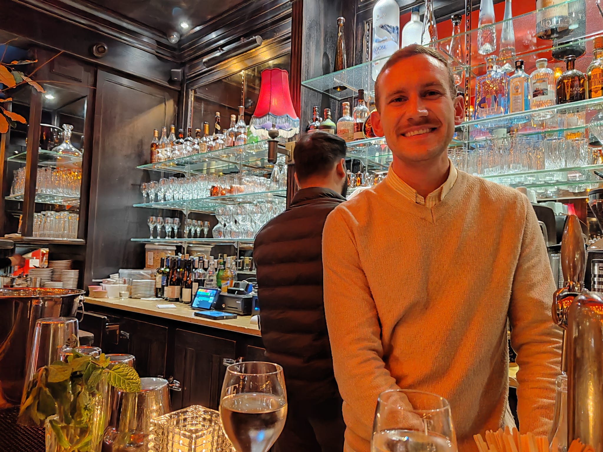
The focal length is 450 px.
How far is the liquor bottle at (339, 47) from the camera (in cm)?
321.9
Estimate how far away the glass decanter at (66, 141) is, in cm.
413.3
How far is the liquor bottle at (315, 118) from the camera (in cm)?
306.6
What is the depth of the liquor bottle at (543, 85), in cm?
227.5
